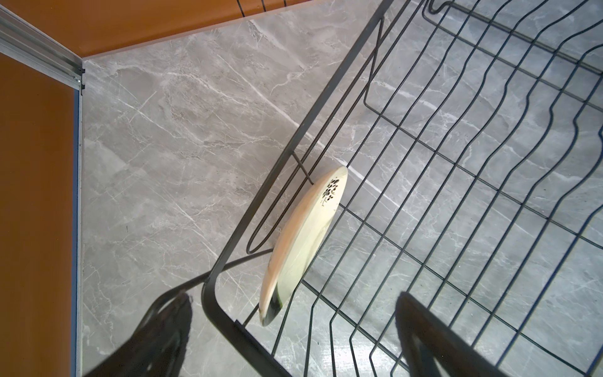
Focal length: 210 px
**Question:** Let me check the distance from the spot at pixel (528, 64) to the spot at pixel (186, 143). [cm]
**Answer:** 47.8 centimetres.

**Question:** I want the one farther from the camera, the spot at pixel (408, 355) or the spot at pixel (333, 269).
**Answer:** The spot at pixel (333, 269).

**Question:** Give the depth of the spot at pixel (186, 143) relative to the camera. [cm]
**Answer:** 32.6 centimetres.

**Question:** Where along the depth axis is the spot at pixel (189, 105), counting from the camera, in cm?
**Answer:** 33.3 centimetres.

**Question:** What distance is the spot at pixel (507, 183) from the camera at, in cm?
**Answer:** 25.9 centimetres.

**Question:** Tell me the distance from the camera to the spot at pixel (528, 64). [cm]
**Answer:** 27.1 centimetres.

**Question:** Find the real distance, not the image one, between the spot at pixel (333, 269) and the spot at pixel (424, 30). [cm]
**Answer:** 33.2 centimetres.

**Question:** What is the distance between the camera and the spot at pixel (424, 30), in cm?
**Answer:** 29.5 centimetres.

